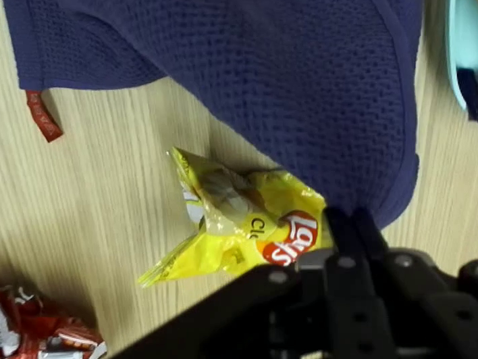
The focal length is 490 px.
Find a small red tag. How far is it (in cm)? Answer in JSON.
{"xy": [44, 120], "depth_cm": 36.5}
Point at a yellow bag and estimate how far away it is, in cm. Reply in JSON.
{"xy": [254, 211], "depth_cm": 35.1}
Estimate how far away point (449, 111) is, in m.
0.40
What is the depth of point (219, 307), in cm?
10.9
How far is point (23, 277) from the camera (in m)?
0.45
